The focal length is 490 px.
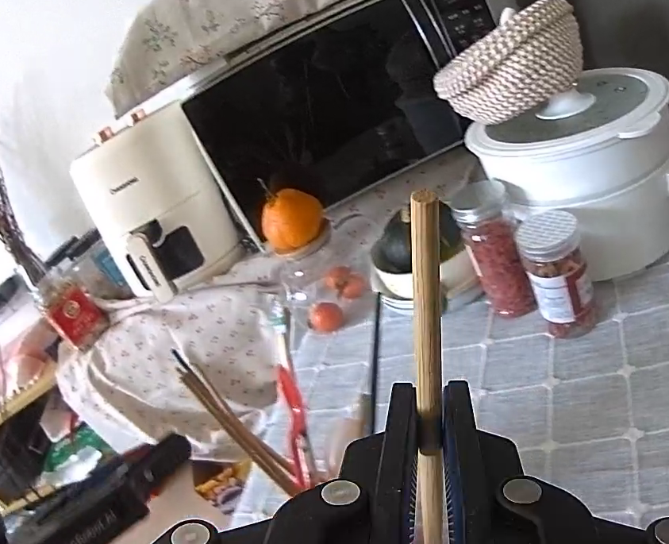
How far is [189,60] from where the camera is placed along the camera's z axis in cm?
56.2

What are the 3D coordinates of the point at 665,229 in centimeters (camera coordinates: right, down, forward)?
(34.2, -4.6, 42.6)

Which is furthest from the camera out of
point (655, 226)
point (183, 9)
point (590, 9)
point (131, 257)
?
point (131, 257)

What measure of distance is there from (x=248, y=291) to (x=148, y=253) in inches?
6.67

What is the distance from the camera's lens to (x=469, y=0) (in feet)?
1.912

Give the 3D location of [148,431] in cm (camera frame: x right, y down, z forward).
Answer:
(-35.0, 28.4, 81.9)

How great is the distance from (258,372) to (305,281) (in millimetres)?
246

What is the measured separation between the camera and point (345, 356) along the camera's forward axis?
2.001 feet

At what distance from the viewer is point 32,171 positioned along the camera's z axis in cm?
94.4

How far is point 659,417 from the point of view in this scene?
322mm

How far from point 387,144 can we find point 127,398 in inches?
24.42

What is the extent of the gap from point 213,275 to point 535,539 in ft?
2.537

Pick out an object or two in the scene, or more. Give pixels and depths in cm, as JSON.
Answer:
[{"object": "white electric pot", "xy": [589, 189], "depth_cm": 40.6}, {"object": "single wooden stick", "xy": [426, 284], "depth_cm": 11.3}, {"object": "woven basket", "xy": [509, 62], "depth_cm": 41.7}]

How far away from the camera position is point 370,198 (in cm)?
73.1

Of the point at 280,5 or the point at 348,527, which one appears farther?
the point at 280,5

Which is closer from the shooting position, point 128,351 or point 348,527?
point 348,527

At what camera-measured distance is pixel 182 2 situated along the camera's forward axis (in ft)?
1.791

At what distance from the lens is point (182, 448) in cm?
24.8
